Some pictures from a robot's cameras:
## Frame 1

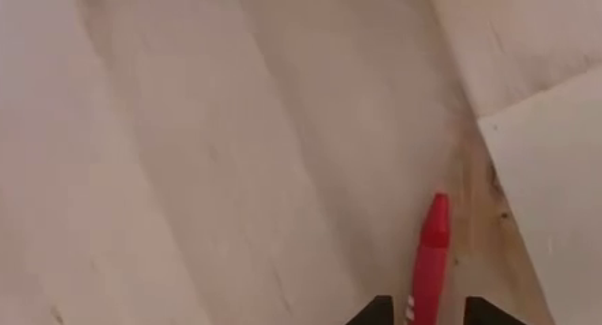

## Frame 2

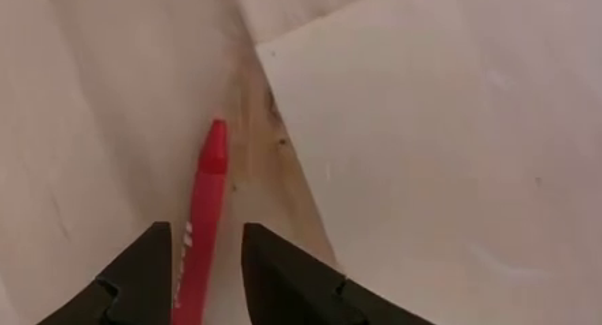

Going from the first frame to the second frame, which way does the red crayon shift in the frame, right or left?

left

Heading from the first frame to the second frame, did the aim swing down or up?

down

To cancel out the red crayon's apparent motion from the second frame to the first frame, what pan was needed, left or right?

right

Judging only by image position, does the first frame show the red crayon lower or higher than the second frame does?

lower

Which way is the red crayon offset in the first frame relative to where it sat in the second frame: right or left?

right

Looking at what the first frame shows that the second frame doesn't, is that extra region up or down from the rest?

up

